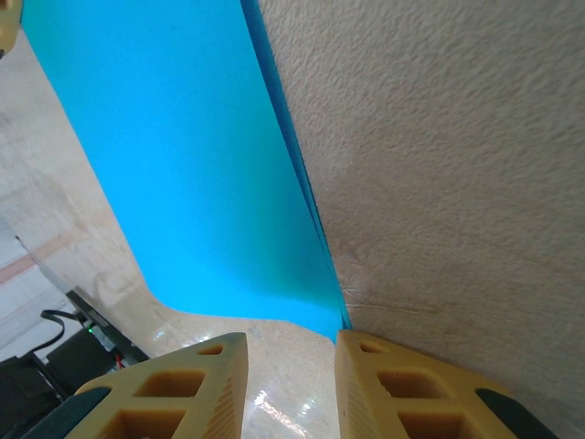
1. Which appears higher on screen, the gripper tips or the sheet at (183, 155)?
the sheet at (183, 155)
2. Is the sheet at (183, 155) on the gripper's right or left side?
left
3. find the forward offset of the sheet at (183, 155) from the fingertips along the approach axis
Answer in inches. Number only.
0.9
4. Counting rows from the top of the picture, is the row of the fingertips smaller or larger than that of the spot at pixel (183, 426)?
smaller
